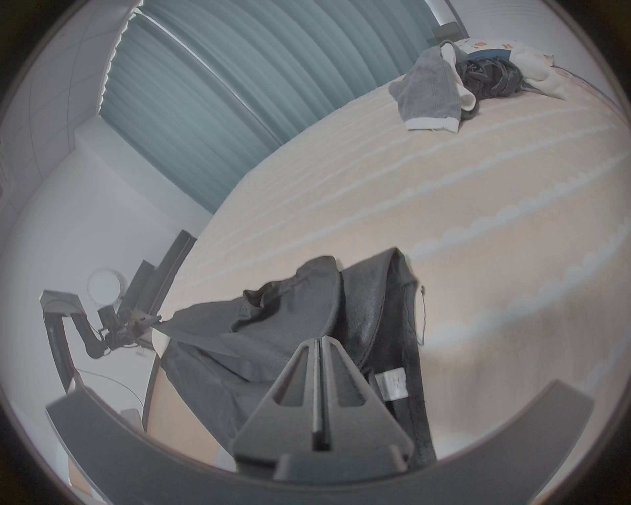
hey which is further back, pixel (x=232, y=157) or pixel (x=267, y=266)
It would be pixel (x=232, y=157).

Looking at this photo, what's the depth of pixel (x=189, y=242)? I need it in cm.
Approximately 206.9 cm.

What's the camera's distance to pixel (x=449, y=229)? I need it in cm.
Close to 13.3 cm.

